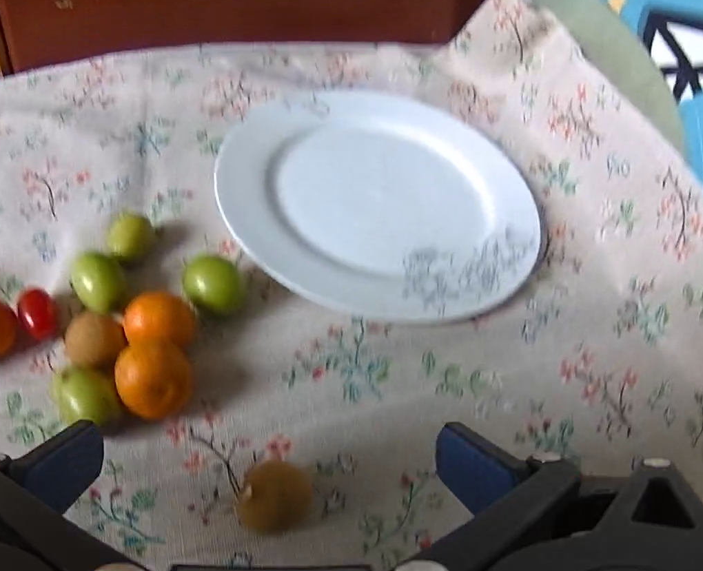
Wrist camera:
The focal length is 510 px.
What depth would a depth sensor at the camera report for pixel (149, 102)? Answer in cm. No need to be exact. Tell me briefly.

Pixel (149, 102) lies at roughly 35 cm from the camera.

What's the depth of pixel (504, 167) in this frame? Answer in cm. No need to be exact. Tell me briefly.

The range from the camera to pixel (504, 167) is 34 cm.

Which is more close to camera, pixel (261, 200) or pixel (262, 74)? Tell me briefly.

Between pixel (261, 200) and pixel (262, 74), the one more in the foreground is pixel (261, 200).

